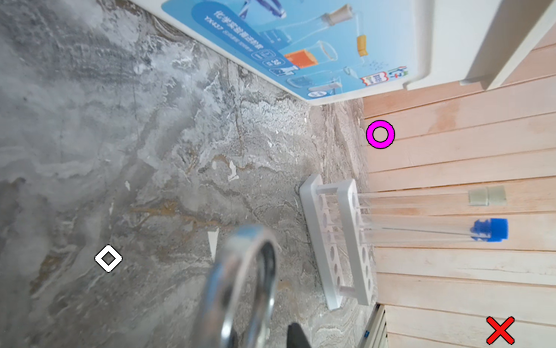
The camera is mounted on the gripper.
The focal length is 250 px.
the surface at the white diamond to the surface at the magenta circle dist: 0.692 metres
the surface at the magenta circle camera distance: 0.691 metres
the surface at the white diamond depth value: 0.099 metres
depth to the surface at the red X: 0.558 metres
